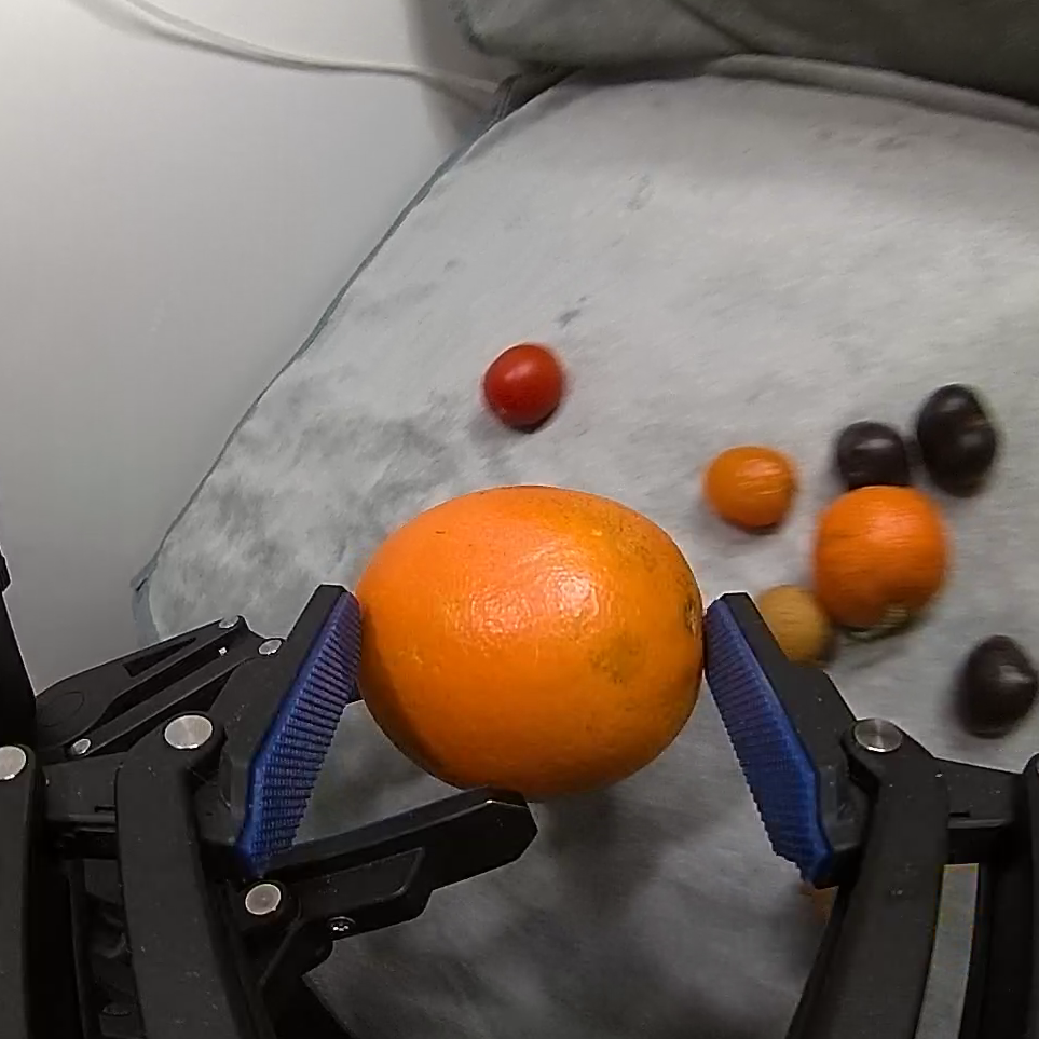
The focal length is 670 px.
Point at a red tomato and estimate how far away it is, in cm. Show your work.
Pixel: (523, 381)
Opposite edges: (495, 414), (554, 356)
Apparent size = √((554 - 495)² + (414 - 356)²) = 83 px
Physical size ≈ 3.2 cm
Depth = focal length · physical size / apparent size = 670 · 3.2 / 83 = 25.8 cm
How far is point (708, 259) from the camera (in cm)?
25.8
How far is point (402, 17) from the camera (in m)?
0.378
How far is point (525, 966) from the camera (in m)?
0.146
